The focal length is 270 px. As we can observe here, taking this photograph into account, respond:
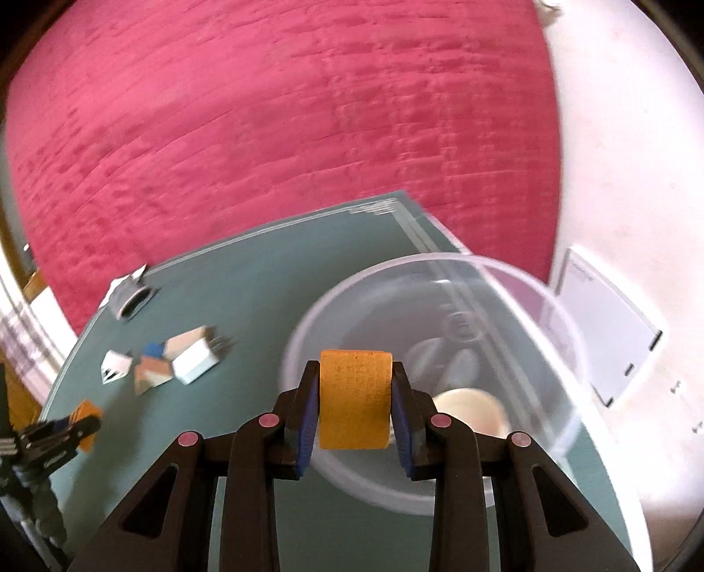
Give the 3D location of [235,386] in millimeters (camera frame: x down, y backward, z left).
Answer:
(83, -226, 109)

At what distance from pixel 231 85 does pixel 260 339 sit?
490 millimetres

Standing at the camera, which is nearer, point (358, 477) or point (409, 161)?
point (358, 477)

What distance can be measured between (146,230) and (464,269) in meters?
0.667

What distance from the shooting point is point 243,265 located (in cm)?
41.4

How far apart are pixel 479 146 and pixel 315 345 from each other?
566 millimetres

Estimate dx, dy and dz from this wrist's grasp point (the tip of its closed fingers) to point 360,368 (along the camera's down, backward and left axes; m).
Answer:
(-0.008, 0.023, -0.002)

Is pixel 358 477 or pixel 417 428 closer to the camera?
pixel 417 428

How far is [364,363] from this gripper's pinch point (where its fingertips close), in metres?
0.025

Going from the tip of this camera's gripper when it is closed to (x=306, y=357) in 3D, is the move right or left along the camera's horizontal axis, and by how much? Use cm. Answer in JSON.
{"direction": "left", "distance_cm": 3.7}

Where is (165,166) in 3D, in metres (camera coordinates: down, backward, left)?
(-0.285, -0.434, 0.407)

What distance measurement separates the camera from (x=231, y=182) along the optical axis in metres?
0.490

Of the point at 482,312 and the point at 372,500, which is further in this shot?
the point at 482,312

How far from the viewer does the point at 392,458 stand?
152mm

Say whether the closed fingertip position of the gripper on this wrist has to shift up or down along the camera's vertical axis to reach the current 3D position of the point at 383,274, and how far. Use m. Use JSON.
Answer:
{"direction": "up", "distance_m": 0.059}

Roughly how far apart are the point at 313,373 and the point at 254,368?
160 mm

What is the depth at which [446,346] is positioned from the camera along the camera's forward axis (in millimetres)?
214

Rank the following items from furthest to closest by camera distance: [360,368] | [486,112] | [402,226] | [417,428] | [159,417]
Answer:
1. [486,112]
2. [402,226]
3. [159,417]
4. [360,368]
5. [417,428]

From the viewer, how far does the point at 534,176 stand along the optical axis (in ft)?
1.761

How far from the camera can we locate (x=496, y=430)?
0.420 feet

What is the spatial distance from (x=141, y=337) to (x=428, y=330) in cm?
40.2

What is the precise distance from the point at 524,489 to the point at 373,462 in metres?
0.127

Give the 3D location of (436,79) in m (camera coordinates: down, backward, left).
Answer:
(-0.449, -0.404, -0.172)

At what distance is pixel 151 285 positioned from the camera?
1.513 ft

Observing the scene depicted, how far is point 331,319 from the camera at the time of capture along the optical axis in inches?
9.38

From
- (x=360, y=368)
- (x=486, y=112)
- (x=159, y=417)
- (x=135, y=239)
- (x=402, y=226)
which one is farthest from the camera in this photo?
(x=135, y=239)

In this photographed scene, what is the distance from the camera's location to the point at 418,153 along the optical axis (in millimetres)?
502
